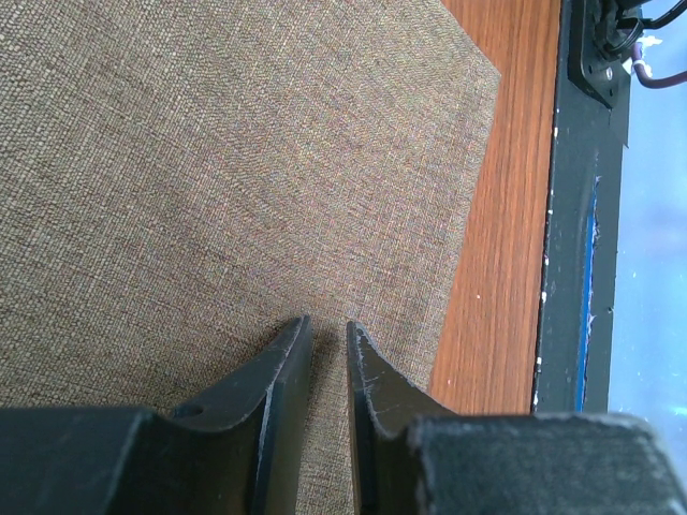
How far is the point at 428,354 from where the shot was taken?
194 millimetres

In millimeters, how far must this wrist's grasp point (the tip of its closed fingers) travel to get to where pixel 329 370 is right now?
22

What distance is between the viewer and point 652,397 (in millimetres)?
401

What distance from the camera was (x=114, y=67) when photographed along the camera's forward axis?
0.11m

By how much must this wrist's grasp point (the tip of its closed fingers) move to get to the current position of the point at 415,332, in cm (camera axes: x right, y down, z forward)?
(3.8, 0.7, 4.0)

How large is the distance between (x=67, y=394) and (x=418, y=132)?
0.533 ft

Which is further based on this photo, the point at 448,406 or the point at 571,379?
the point at 571,379

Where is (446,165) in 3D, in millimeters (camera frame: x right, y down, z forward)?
(46, -46, 202)

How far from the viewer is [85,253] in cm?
11.0

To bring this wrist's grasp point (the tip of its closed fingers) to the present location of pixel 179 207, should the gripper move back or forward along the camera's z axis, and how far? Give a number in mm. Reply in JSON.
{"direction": "back", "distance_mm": 23}

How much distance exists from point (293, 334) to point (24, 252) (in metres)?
0.07

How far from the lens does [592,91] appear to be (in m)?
0.31

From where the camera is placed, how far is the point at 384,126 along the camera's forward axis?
0.18m

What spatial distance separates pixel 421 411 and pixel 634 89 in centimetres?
43.3

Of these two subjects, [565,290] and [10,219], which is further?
[565,290]

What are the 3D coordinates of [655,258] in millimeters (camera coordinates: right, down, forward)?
(303, -3, 411)

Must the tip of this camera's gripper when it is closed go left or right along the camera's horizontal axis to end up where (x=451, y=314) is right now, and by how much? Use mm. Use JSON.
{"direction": "right", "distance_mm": 60}

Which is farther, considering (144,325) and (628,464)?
(144,325)

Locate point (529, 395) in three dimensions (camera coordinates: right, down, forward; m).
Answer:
(0.114, 0.086, 0.265)

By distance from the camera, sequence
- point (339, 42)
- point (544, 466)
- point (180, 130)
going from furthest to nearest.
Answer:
point (339, 42)
point (180, 130)
point (544, 466)

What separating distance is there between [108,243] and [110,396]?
4.2 cm

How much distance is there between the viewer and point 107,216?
11.4cm

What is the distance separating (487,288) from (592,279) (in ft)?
0.44

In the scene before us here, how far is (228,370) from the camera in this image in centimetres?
13.4

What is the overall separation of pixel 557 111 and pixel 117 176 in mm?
286

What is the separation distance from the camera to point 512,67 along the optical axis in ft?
0.84

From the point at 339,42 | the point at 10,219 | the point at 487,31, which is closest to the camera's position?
the point at 10,219
